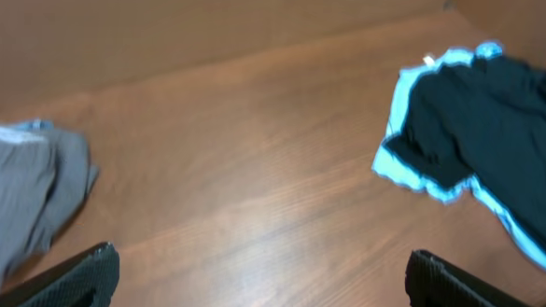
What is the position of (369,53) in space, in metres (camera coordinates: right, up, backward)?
(0.260, 0.271, -0.826)

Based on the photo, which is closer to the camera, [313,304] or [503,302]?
[503,302]

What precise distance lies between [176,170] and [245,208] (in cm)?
15.4

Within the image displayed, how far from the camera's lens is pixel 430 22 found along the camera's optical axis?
3.078ft

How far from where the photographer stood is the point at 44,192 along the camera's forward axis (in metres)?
0.444

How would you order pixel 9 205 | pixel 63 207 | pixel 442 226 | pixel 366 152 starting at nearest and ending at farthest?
pixel 9 205 < pixel 63 207 < pixel 442 226 < pixel 366 152

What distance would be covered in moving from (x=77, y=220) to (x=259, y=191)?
0.319 m

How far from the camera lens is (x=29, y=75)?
0.568m

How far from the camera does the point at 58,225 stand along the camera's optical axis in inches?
18.27

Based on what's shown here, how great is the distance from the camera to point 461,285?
0.234ft

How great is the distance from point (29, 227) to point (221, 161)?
318 millimetres

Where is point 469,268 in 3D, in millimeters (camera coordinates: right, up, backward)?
(351, -206, -549)

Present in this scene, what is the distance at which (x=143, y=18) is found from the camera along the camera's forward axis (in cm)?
57.9

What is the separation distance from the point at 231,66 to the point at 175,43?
144 millimetres

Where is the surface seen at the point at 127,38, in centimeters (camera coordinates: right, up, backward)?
(-29.3, 23.1, -59.8)

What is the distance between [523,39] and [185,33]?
92.4 centimetres

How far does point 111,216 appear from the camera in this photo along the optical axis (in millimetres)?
519

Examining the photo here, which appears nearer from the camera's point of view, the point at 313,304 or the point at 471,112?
the point at 313,304

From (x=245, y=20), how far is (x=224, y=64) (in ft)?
0.386

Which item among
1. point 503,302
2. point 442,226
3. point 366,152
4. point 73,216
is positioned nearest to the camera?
point 503,302

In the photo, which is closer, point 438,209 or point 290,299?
point 290,299

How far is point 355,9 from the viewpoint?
0.820m

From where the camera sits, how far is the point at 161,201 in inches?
21.45
